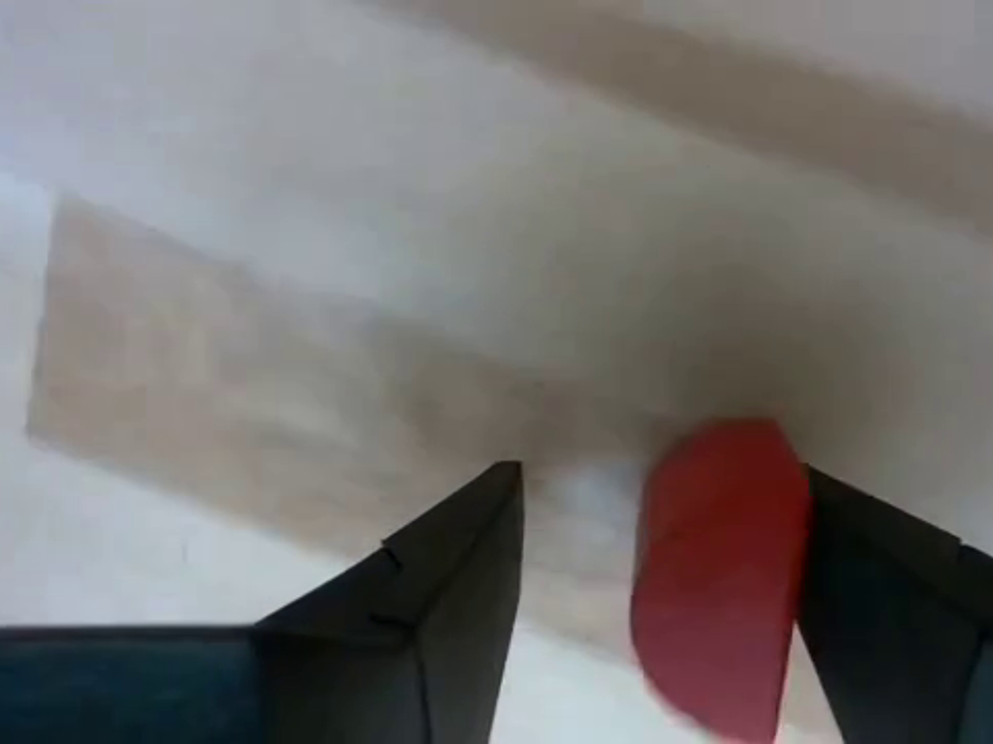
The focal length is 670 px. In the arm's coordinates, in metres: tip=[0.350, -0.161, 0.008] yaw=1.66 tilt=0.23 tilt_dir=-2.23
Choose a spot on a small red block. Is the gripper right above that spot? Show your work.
Small red block: pixel (720, 579)
Going straight down, the gripper lands at: (645, 494)
Offset right in the picture ≈ 0.012 m
Offset up in the picture ≈ -0.003 m
Picture right, in the arm's axes = (cos(yaw), sin(yaw)) = (cos(1.66), sin(1.66)) = (-0.089, 0.996)
Picture up, in the arm's axes = (-sin(yaw), cos(yaw)) = (-0.996, -0.089)
Move = offset right * picture right + offset up * picture up = 0.012 * (-0.089, 0.996) + (-0.003) * (-0.996, -0.089) = (0.002, 0.012) m
Target = tip + move = (0.350, -0.161) + (0.002, 0.012) = (0.352, -0.149) m
Distance to move = sqrt(0.002^2 + 0.012^2) = 0.012 m
Lined up (within 0.02 m)? 0.012 < 0.02, so yes
